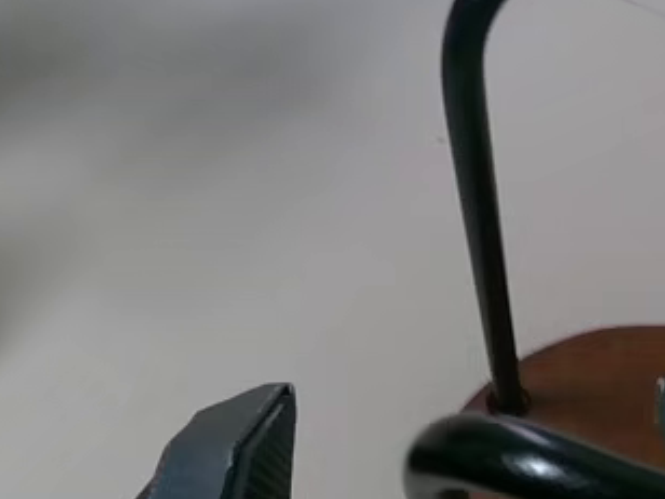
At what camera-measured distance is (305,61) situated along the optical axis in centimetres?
30.7

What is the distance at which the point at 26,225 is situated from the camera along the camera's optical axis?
28.6cm

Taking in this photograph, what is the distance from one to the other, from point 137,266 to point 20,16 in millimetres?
162

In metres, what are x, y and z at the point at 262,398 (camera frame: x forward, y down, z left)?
(0.091, 0.016, 0.007)

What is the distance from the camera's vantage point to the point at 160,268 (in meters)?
0.259

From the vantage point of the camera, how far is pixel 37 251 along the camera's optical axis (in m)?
0.277

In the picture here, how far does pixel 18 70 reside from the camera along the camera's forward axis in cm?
34.3

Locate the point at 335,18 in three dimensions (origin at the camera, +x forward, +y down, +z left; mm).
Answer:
(320, -84, -2)

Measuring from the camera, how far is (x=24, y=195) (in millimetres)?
296

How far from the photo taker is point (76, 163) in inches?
11.80

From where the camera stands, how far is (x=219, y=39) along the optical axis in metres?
0.328

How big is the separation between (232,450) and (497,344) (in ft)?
0.320

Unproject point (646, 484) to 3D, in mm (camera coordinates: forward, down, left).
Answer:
(60, 17, -23)

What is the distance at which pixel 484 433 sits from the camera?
6.7 centimetres
